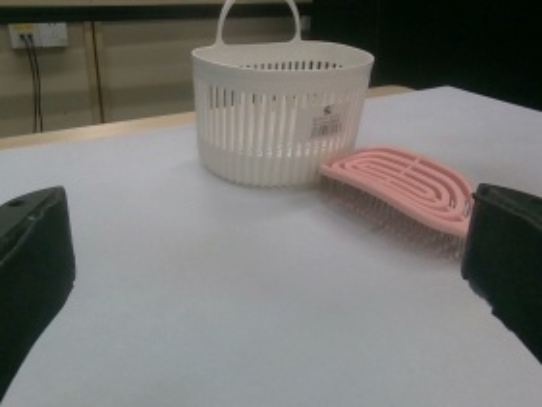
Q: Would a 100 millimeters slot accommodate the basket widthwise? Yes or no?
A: no
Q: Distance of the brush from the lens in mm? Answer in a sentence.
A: The depth is 292 millimeters.
